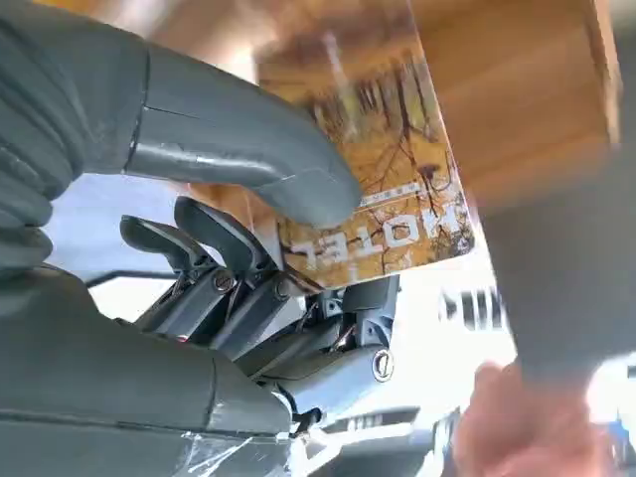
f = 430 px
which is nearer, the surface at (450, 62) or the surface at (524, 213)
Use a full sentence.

In the comparison between the surface at (450, 62) and the surface at (524, 213), the closer to the camera is the surface at (450, 62).

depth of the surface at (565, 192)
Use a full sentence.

In this image, the depth of the surface at (565, 192) is roughly 268 mm.

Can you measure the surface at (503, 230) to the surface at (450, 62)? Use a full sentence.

As the crow flies, the surface at (503, 230) to the surface at (450, 62) is 128 mm.

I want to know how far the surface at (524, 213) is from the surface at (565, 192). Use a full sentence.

In the real scene, the surface at (524, 213) and the surface at (565, 192) are separated by 29 mm, point to point.

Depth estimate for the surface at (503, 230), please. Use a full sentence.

Relative to the camera, the surface at (503, 230) sits at a depth of 279 mm.

